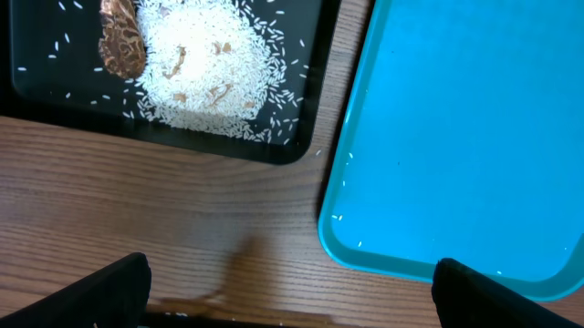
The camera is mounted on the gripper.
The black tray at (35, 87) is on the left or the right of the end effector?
Left.

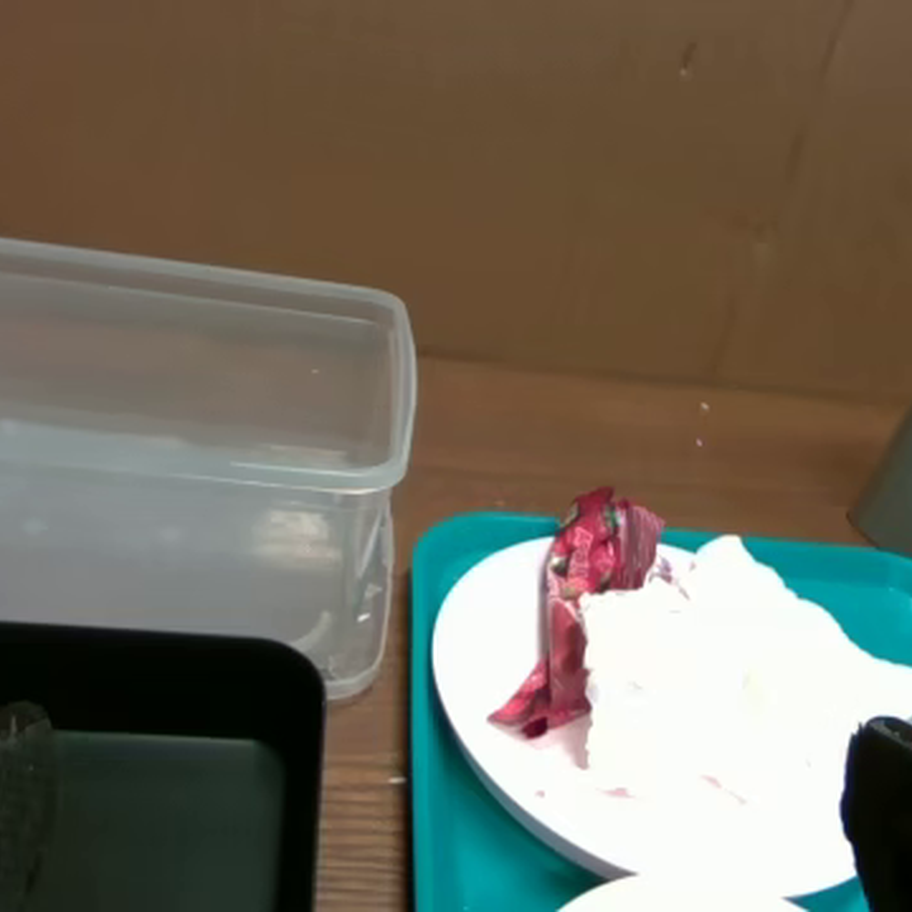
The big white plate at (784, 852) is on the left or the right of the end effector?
Right.

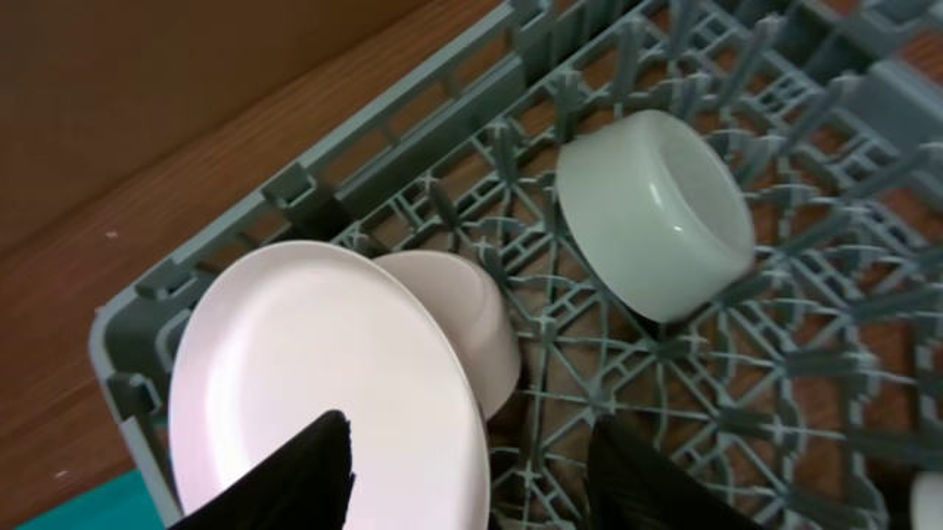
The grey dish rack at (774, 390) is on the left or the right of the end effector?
Right.

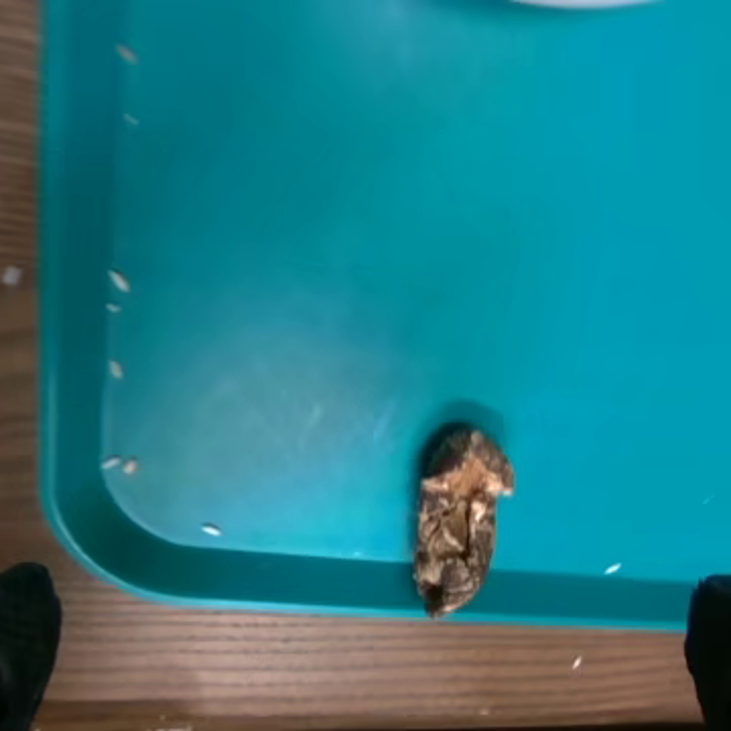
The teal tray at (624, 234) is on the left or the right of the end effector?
Right.

